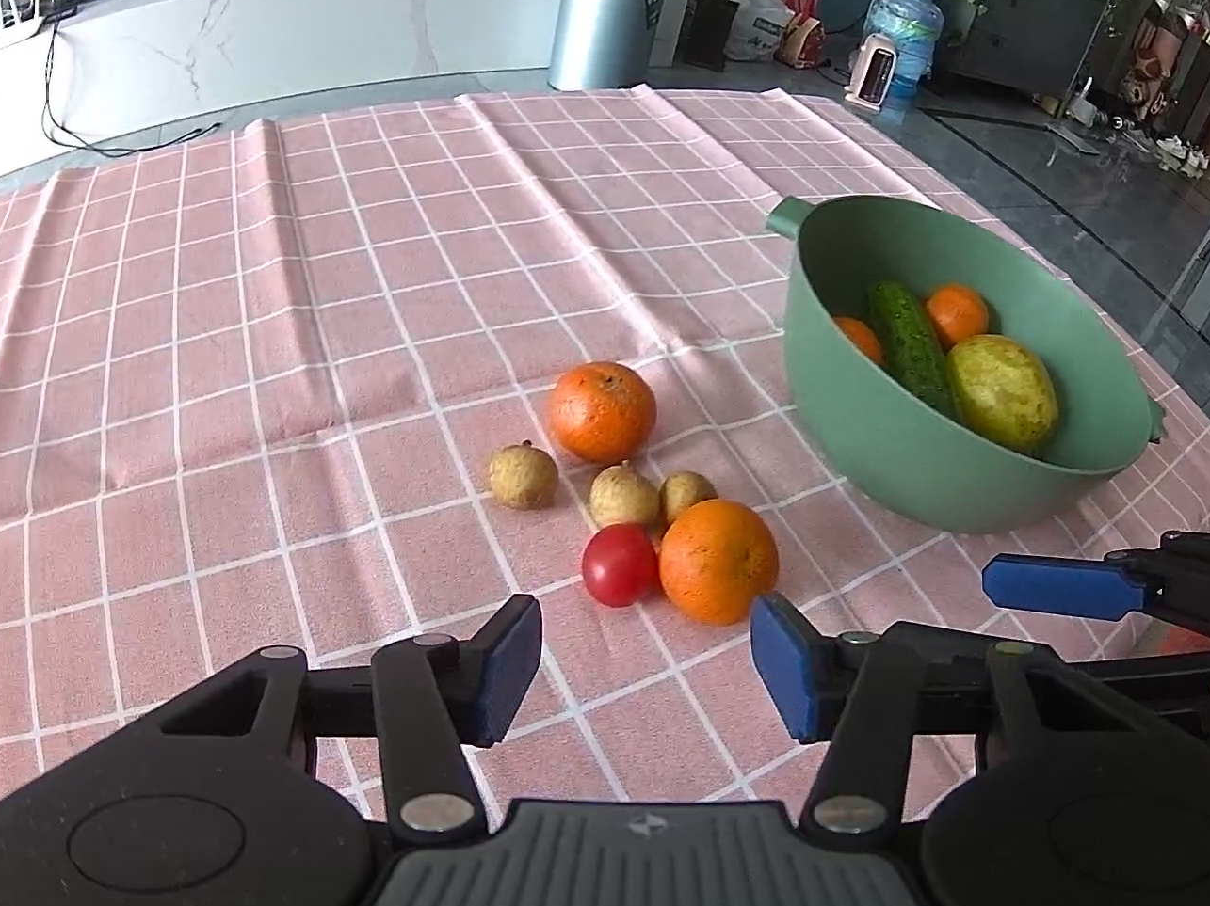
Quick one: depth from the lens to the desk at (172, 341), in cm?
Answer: ~29.1 centimeters
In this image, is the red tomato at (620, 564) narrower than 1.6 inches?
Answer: yep
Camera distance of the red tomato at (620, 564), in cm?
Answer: ~24.2 centimeters
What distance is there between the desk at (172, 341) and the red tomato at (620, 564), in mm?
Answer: ~250 millimeters
